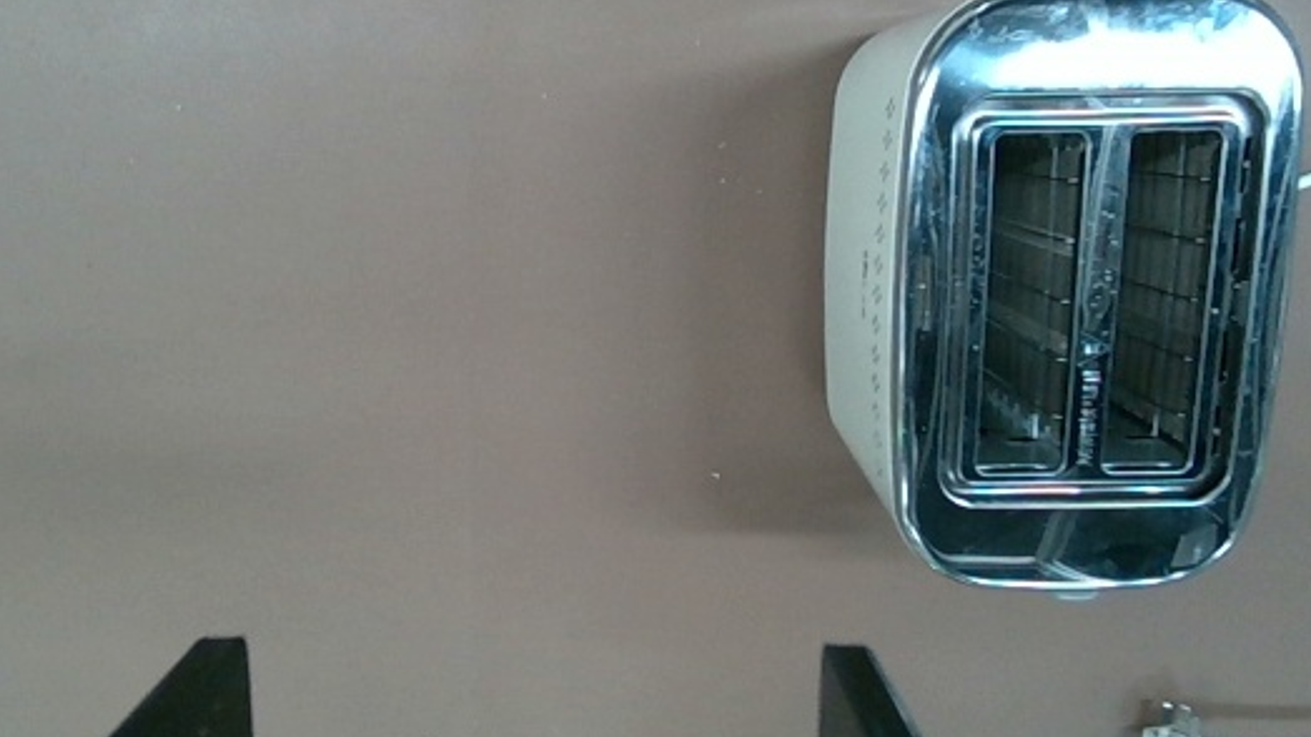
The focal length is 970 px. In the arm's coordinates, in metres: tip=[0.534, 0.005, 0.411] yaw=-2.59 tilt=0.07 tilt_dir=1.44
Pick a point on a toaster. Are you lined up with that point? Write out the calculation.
Toaster: at (1066, 156)
Spot straight below the gripper: (614, 292)
Error right in the picture ~ 0.187 m
Error up in the picture ~ 0.080 m
Picture right, in the arm's axes = (cos(yaw), sin(yaw)) = (cos(-2.59), sin(-2.59)) = (-0.852, -0.524)
Picture up, in the arm's axes = (-sin(yaw), cos(yaw)) = (0.524, -0.852)
Move = error right * picture right + error up * picture up = 0.187 * (-0.852, -0.524) + 0.080 * (0.524, -0.852) = (-0.117, -0.166) m
Goal = tip + move = (0.534, 0.005) + (-0.117, -0.166) = (0.417, -0.161) m
Distance to move = sqrt((-0.117)**2 + (-0.166)**2) = 0.203 m
Lined up (within 0.02 m)? 0.203 >= 0.02, so no
